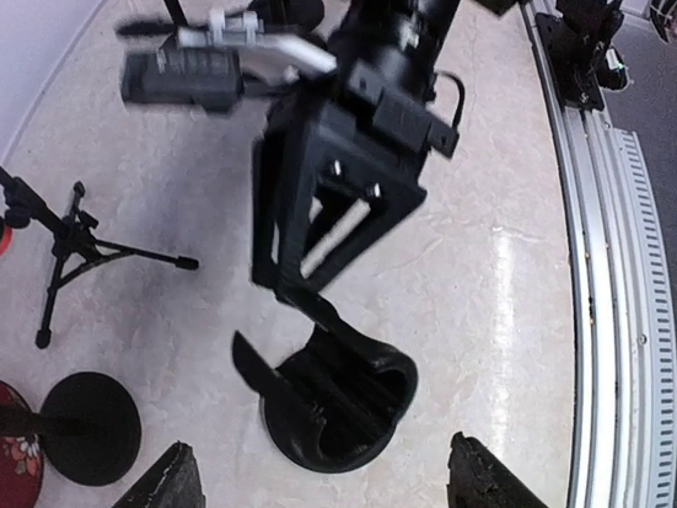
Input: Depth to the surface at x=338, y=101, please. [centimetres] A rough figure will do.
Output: 17 centimeters
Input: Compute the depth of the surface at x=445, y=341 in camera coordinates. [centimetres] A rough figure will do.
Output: 38 centimeters
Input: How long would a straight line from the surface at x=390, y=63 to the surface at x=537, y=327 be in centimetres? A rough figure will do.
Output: 30 centimeters
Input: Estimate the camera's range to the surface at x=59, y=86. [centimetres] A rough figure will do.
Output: 52 centimeters
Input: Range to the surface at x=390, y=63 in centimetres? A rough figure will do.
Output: 19 centimeters
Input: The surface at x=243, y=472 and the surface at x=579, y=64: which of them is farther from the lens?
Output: the surface at x=579, y=64
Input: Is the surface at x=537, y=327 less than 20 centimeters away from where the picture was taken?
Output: no
